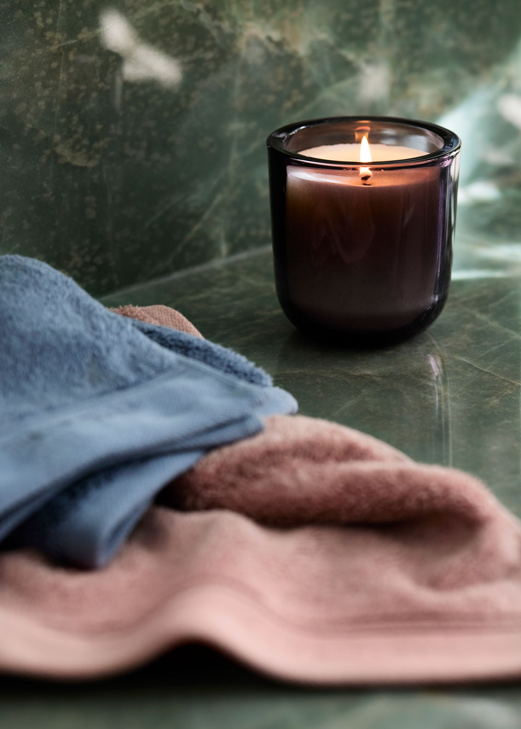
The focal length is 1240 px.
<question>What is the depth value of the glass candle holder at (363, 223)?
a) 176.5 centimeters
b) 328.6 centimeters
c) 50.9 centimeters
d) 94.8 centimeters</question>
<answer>c</answer>
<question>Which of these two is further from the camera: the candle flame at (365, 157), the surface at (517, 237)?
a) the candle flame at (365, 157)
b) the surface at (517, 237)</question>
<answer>b</answer>
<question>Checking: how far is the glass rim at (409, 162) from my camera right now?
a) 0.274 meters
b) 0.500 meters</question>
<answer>b</answer>
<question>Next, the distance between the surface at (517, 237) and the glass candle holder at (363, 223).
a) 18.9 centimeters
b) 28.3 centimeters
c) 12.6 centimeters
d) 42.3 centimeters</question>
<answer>a</answer>
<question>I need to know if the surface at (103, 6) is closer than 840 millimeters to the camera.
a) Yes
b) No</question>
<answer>a</answer>
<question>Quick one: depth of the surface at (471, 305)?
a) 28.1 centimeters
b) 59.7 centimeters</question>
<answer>b</answer>
